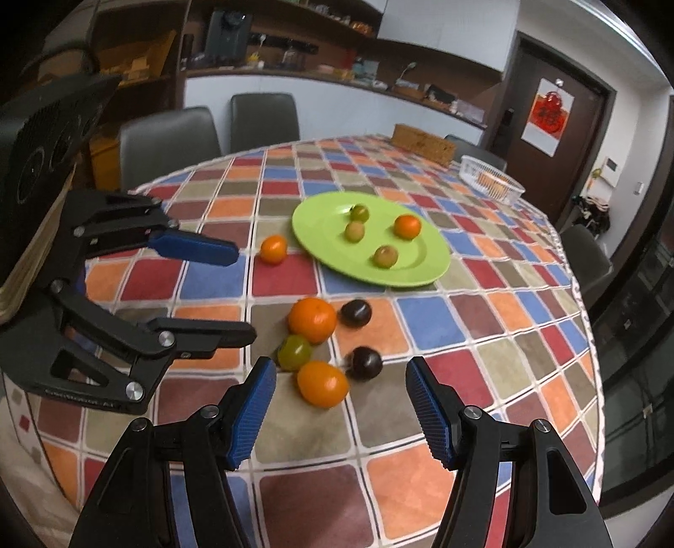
Operator: the depth at pixel 282,149 (millimeters)? No need to be exact. Format: JSON
Robot: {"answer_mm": 614}
Operator: the depth at pixel 431,500 (millimeters)? No need to be exact. Format: JSON
Robot: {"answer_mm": 137}
Operator: the depth at the smaller orange at pixel 322,384 (millimeters)? No need to be exact. Format: JSON
Robot: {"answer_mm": 170}
